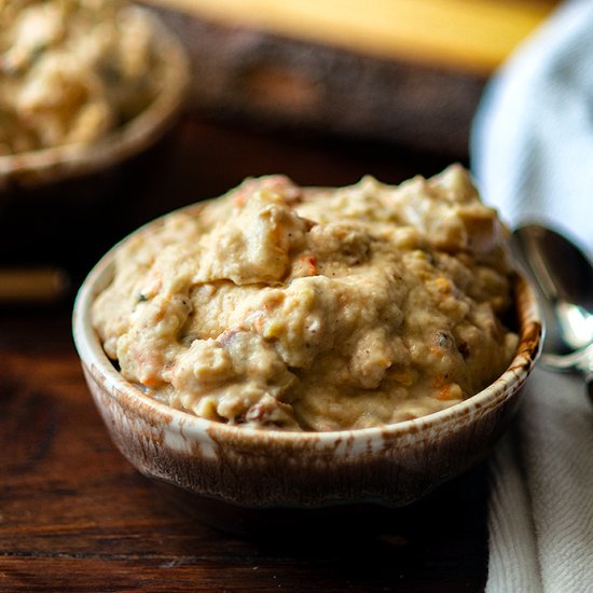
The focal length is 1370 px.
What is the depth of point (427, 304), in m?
0.378
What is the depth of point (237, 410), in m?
0.351
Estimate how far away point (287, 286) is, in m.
0.372
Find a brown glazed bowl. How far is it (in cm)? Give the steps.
Location: (300, 453)
Edge pixels: (106, 424), (494, 440)
Size in pixels = sqrt((494 - 106)^2 + (440 - 424)^2) = 388 px
True size: about 10.1 cm
Distance = focal length * true size / size in pixels = 1370 * 10.1 / 388 = 35.7 cm
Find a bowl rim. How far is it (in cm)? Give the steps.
Location: (318, 438)
Edge pixels: (79, 354), (522, 383)
Size in pixels = sqrt((522 - 79)^2 + (383 - 354)^2) = 444 px
True size: about 12.0 cm
Distance = focal length * true size / size in pixels = 1370 * 12.0 / 444 = 37.0 cm
